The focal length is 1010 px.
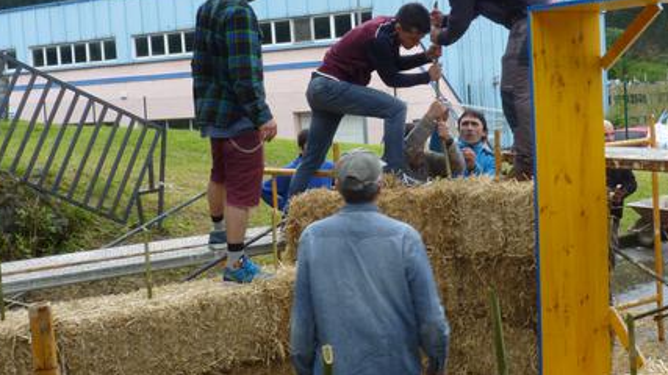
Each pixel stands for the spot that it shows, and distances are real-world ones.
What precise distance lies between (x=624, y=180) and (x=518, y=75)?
3447 millimetres

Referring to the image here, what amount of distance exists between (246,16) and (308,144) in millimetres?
1489

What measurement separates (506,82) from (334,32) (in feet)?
79.1

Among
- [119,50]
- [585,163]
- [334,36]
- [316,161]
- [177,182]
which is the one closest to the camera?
[585,163]

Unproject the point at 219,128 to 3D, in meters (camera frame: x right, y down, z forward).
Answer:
(-0.74, -0.38, 6.58)

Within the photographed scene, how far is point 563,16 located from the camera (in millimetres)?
6333

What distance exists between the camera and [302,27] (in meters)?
31.6

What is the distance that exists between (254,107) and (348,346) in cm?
232

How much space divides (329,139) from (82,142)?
10745 mm

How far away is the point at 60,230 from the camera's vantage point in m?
11.0

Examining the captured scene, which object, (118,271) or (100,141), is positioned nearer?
(118,271)

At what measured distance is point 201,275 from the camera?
910 centimetres

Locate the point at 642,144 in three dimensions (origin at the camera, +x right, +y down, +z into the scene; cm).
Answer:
(323, -45, 1040)

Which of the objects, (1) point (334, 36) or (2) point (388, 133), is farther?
(1) point (334, 36)

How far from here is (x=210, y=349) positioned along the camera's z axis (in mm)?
6669

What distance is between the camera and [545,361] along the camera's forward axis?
21.2 ft

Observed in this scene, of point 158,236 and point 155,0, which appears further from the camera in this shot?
point 155,0

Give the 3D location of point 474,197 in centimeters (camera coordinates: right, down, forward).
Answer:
(99, 7, 705)

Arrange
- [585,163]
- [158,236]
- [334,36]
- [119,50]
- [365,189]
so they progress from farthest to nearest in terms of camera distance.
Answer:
[119,50] > [334,36] > [158,236] > [585,163] > [365,189]

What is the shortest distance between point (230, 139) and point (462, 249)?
1892mm

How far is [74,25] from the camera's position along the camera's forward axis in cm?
3817

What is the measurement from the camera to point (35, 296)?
8826 millimetres

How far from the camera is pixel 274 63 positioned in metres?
31.8
